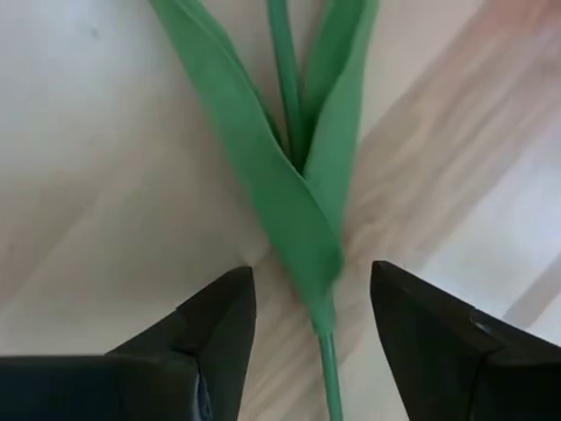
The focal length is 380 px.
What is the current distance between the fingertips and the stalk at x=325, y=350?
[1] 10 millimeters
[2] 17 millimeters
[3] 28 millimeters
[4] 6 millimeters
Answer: [3] 28 millimeters
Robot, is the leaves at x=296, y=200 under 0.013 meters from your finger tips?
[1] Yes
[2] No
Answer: [2] No
